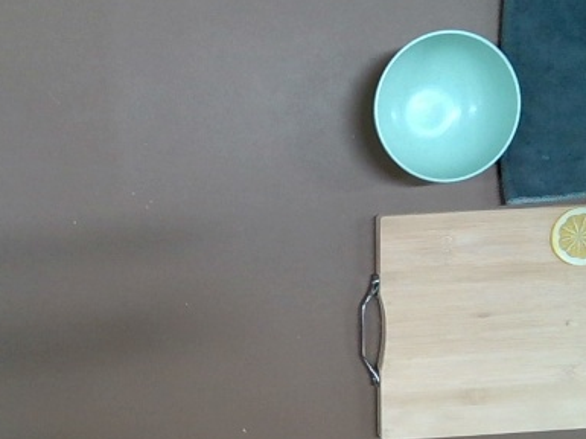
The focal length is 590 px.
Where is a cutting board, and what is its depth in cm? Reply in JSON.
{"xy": [495, 328], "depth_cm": 59.5}
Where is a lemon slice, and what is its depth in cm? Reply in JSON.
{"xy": [579, 233], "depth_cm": 58.1}
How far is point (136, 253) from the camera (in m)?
0.58
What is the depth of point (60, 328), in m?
0.59
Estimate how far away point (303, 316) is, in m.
0.60
